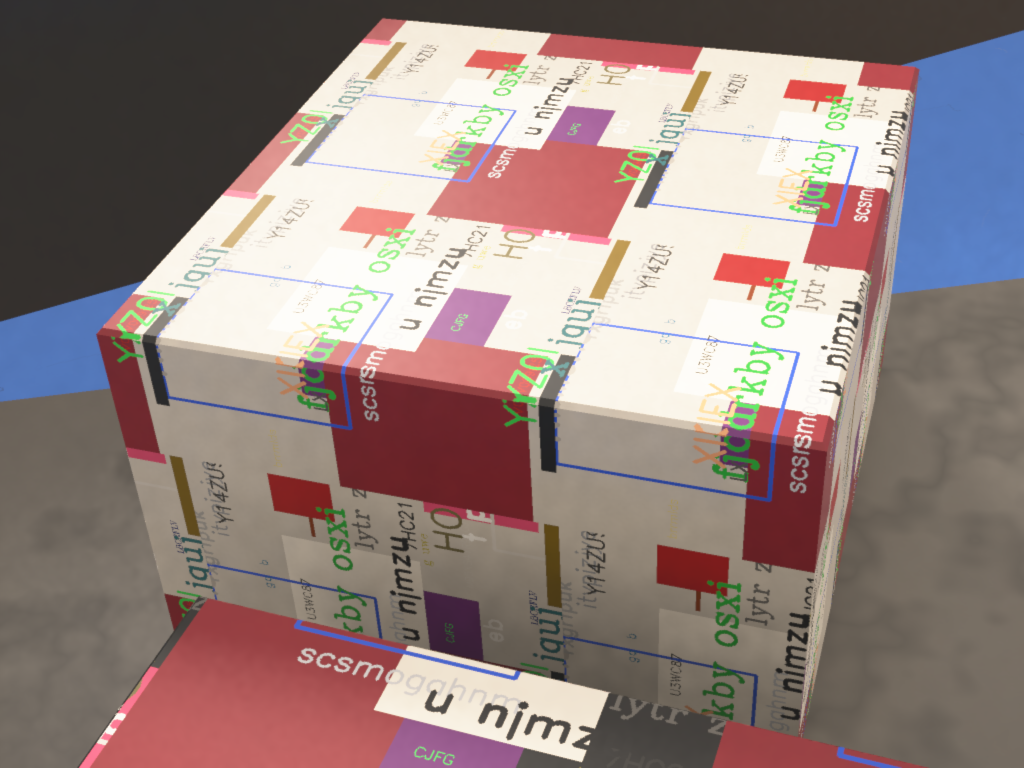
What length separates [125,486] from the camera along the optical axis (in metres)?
0.308

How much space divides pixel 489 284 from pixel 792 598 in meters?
0.066

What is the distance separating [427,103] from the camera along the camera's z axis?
0.283 m

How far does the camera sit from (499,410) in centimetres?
21.3

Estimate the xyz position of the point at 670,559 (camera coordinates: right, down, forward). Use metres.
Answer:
(0.023, 0.025, 0.220)

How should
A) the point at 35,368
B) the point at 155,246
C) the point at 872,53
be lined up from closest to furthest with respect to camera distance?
the point at 35,368 → the point at 155,246 → the point at 872,53

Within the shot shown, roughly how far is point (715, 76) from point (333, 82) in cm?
7.3

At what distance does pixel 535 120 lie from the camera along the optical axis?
27.6 centimetres

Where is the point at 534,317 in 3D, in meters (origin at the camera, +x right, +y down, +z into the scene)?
(0.003, -0.010, 0.226)

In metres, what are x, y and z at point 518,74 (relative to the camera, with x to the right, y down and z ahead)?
(0.001, -0.059, 0.291)

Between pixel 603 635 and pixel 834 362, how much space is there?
56 mm

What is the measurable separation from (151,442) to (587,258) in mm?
75

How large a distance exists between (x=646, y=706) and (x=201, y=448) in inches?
3.27

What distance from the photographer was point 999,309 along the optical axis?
34.3 centimetres

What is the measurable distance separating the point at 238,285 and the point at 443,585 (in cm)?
5.7

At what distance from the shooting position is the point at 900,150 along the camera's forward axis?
10.39 inches

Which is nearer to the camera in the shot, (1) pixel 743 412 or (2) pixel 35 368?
(1) pixel 743 412

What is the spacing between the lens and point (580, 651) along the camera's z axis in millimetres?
238

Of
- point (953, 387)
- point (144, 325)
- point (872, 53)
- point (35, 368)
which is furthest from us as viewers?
point (872, 53)

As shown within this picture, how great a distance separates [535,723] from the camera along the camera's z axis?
0.197 metres

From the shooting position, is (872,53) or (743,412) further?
(872,53)

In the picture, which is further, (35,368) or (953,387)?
(35,368)

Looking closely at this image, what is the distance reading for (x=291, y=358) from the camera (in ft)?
0.723
